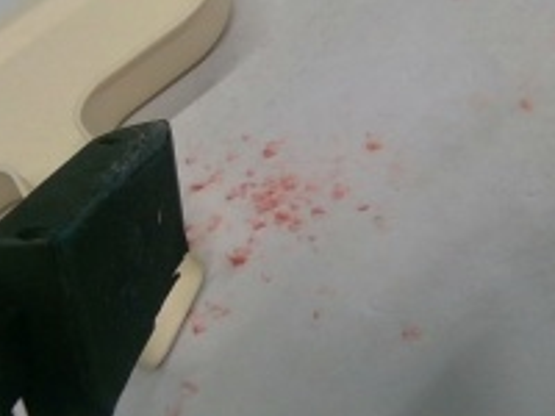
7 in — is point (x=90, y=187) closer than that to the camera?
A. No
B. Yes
B

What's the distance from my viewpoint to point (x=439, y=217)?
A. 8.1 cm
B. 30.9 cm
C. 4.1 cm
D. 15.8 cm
D

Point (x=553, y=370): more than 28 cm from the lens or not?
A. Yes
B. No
B

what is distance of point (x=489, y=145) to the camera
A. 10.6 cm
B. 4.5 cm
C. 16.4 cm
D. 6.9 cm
C

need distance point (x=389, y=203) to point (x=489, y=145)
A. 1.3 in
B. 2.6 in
A

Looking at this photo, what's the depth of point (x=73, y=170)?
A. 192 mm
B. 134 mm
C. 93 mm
C

